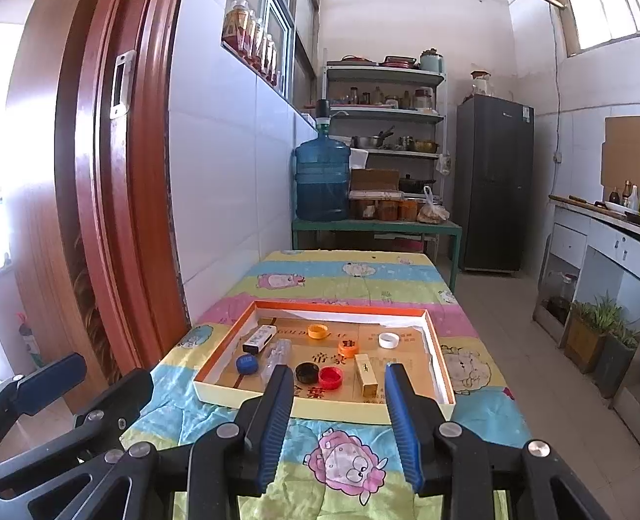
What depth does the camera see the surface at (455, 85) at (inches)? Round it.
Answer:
Approximately 89 in.
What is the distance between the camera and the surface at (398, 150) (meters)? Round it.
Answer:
Approximately 2.29 m.
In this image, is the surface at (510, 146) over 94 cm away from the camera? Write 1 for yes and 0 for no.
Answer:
1
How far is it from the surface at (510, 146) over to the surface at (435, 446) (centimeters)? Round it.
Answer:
Approximately 256 cm.
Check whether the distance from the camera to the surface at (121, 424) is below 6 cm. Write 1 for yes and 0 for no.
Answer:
0
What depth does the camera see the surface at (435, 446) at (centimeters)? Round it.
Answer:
Approximately 7 cm.
